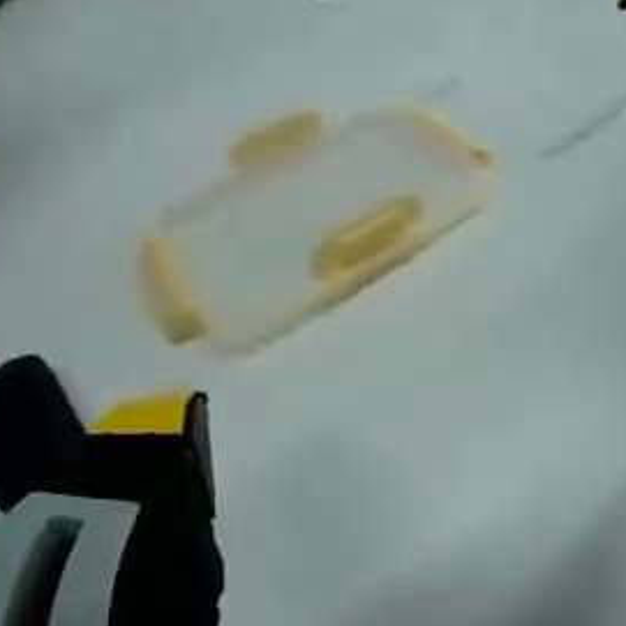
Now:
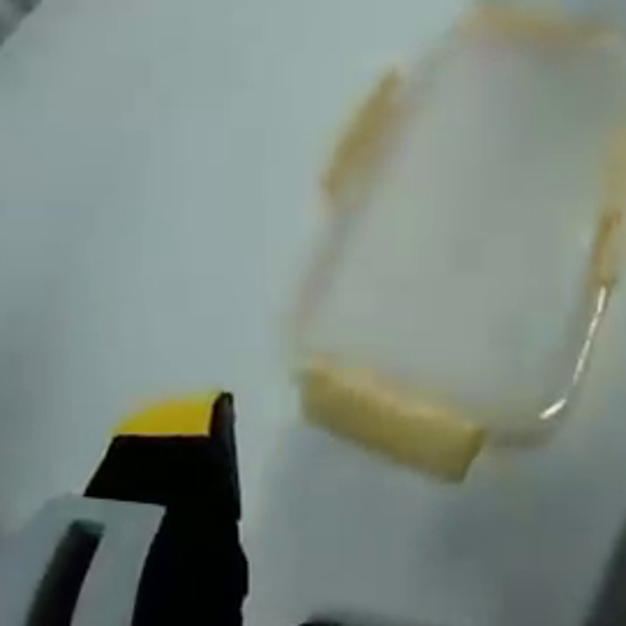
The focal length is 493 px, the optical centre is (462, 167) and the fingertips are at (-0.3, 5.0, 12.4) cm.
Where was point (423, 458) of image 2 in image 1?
[169, 324]
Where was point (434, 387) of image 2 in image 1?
[204, 297]
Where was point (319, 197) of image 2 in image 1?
[226, 161]
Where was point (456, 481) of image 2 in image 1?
[175, 346]
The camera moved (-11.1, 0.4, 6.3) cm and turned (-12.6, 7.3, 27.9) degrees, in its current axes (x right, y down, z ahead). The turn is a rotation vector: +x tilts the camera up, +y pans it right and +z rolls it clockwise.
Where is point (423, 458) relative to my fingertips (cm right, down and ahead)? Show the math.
Same point in image 1: (169, 324)
Lens distortion: too large to triangulate
Depth by eye ≈ 13.6 cm
Right of the camera ≈ -1.2 cm
Down from the camera ≈ 9.2 cm
From the fingertips = (right, down, depth) − fingertips = (-1.2, 9.2, 13.6) − (-0.3, 5.0, 12.4) = (-0.9, 4.2, 1.2) cm
Is that point where the fingertips would close? no
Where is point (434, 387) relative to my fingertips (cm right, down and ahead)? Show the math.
Same point in image 1: (204, 297)
Lens distortion: too large to triangulate
Depth by eye ≈ 14.9 cm
Right of the camera ≈ -0.9 cm
Down from the camera ≈ 7.2 cm
From the fingertips = (right, down, depth) − fingertips = (-0.9, 7.2, 14.9) − (-0.3, 5.0, 12.4) = (-0.6, 2.2, 2.5) cm
Is that point where the fingertips would close? no
